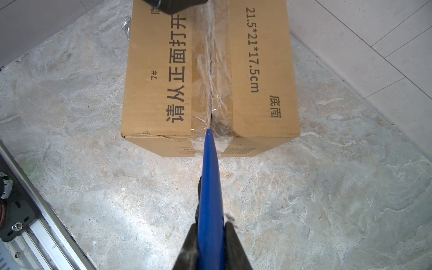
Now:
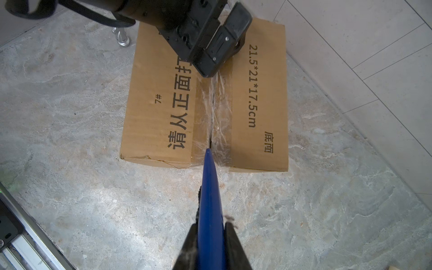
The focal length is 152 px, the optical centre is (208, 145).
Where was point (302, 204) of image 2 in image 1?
[319, 196]
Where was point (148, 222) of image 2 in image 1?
[155, 211]
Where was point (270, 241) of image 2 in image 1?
[285, 235]
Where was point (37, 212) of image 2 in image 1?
[53, 198]
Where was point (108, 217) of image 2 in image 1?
[117, 205]
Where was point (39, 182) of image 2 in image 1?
[55, 170]
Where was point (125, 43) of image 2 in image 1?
hidden
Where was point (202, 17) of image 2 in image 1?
moved
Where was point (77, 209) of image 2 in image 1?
[88, 196]
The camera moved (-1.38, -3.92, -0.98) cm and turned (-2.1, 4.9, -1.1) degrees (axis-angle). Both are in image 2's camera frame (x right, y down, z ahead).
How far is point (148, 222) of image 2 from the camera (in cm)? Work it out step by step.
In image 1: (155, 211)
Lens distortion: small, but non-square pixels can throw off triangulation
Depth: about 33.2 cm
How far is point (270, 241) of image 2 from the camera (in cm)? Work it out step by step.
In image 1: (285, 235)
Lens distortion: small, but non-square pixels can throw off triangulation
Depth: about 36.1 cm
